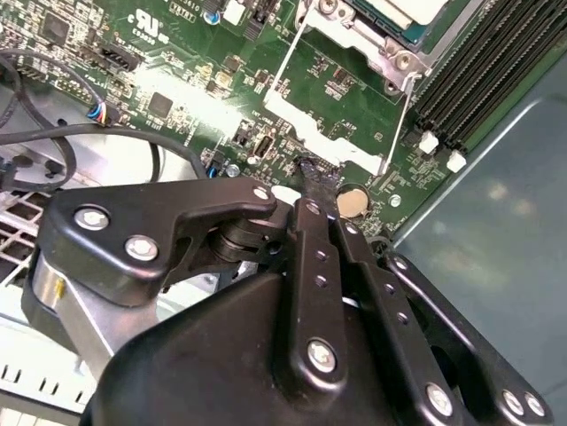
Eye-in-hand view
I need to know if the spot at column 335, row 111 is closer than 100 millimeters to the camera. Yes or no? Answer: no
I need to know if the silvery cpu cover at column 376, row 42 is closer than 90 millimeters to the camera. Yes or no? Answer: no
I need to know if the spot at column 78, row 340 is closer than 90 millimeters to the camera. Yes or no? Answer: yes
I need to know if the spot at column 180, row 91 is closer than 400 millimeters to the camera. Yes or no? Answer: yes
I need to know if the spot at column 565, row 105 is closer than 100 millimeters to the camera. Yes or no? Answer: no
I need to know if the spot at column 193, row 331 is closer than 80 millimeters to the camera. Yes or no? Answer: yes
